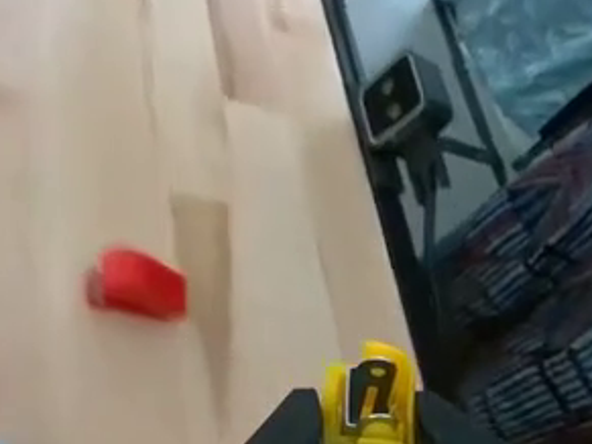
Input: Test: the small red stapler located at <139, 284> width greater than 5 cm? Return a boolean.
Output: false
Input: how far is the small red stapler located at <139, 284> from the small yellow stapler located at <369, 432> in real life
Give it in cm. Leave out the unit.
Output: 18.1
Input: How long is the small red stapler located at <139, 284> in reality (cm)? Leave out the unit.
Output: 3.8
Input: Report the depth value at the small red stapler located at <139, 284>. Give it in cm. Leave out the unit.
Output: 25.7
